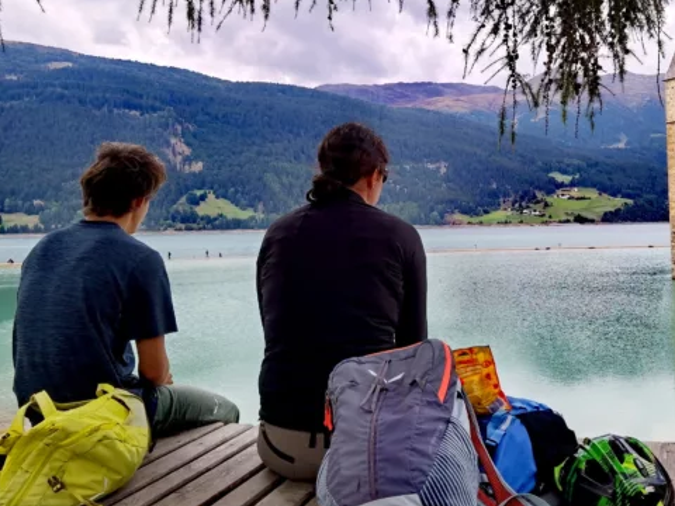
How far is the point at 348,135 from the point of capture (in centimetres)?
258

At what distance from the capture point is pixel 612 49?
2728 mm

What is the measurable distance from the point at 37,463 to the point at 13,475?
7 cm

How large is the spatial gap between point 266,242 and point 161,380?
3.02 ft

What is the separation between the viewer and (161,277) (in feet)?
9.37

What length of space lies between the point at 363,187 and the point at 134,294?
0.95 meters

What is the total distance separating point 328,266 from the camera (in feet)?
7.88

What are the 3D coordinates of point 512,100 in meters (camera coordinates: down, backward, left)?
(-0.65, -2.93, -0.75)

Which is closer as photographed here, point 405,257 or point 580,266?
point 405,257

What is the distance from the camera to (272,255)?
2537mm

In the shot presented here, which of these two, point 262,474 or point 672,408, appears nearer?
point 262,474

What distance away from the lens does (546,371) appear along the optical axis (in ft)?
46.1

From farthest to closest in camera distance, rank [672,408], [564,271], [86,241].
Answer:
[564,271] → [672,408] → [86,241]

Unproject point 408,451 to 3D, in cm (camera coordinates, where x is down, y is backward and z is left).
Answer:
(50, -190, -19)

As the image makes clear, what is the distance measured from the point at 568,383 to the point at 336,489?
39.5ft

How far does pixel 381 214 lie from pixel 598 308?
72.7 ft

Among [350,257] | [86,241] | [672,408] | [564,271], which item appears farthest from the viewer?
[564,271]

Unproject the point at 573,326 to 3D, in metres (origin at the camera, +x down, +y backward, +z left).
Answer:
(2.02, -19.37, -6.50)

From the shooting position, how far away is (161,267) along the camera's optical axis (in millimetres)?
2863

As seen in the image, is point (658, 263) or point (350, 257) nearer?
point (350, 257)

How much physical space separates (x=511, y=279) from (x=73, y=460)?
1272 inches

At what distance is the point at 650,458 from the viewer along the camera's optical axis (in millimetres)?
2144

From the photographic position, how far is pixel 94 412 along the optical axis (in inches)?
102
